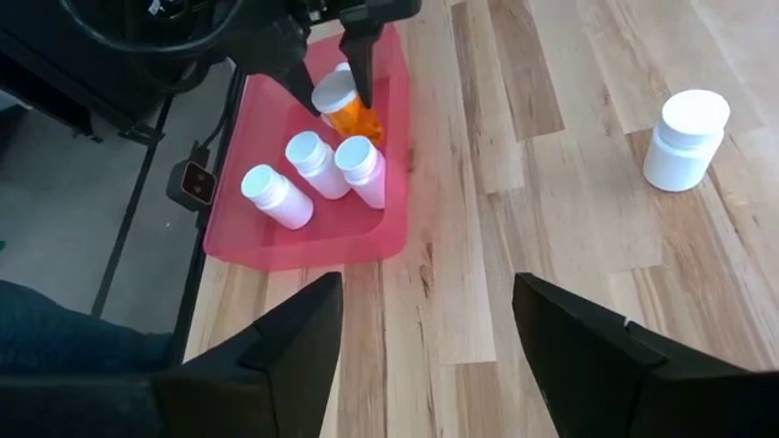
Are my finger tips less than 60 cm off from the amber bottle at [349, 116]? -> Yes
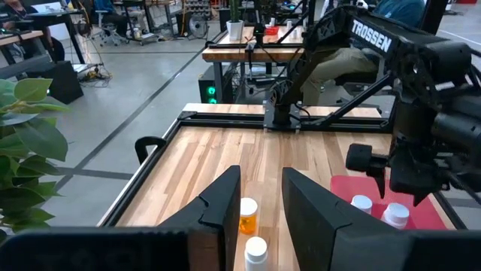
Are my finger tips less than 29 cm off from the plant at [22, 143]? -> Yes
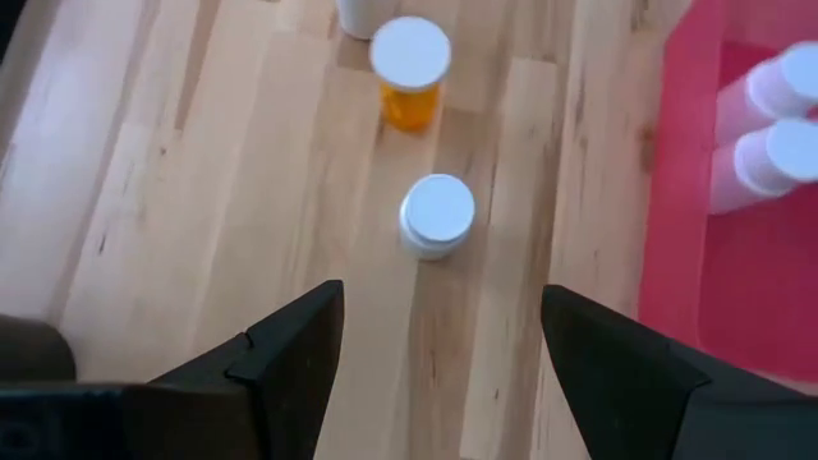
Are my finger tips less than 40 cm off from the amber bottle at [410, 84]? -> Yes
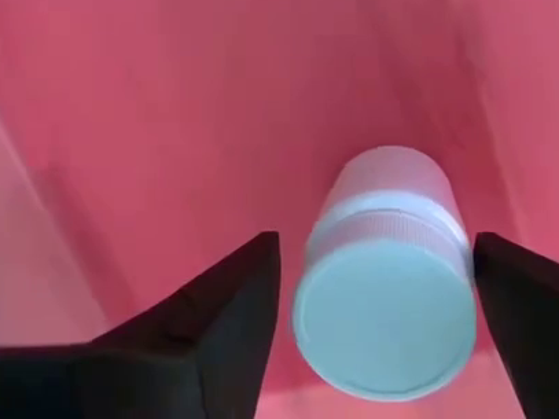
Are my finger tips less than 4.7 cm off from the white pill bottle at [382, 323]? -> Yes
